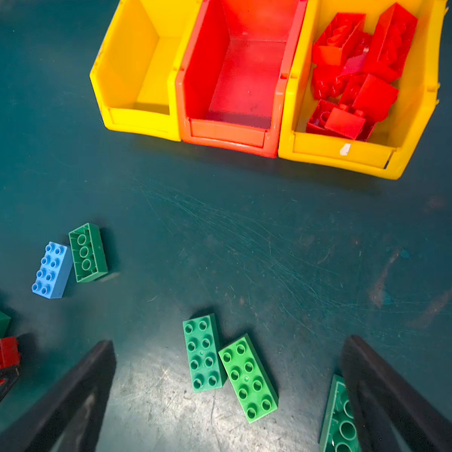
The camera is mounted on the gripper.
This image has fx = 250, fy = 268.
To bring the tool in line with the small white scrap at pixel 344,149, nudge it right.
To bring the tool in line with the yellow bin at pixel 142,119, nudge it left.
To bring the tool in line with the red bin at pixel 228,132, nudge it right.
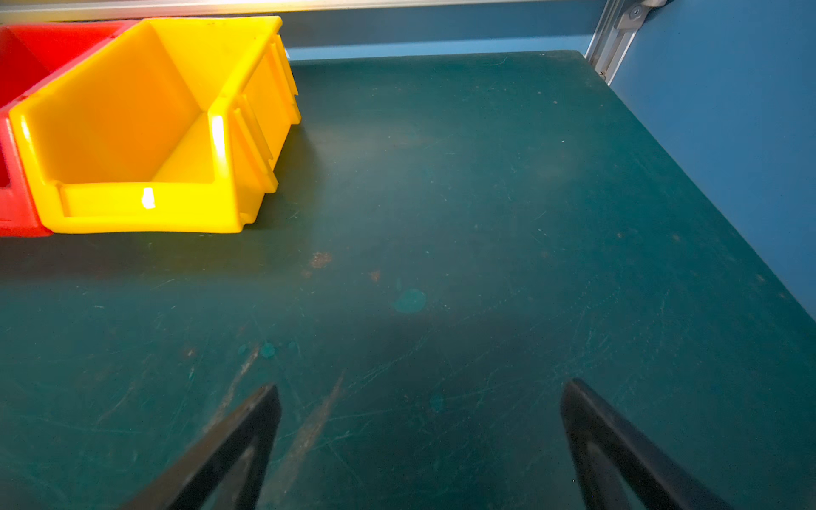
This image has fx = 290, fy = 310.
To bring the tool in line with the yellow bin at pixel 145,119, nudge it left.
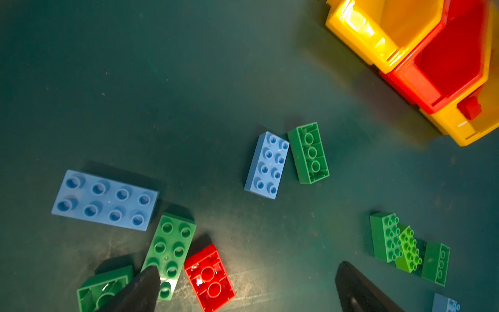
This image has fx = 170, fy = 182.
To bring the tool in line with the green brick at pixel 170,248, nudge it left.
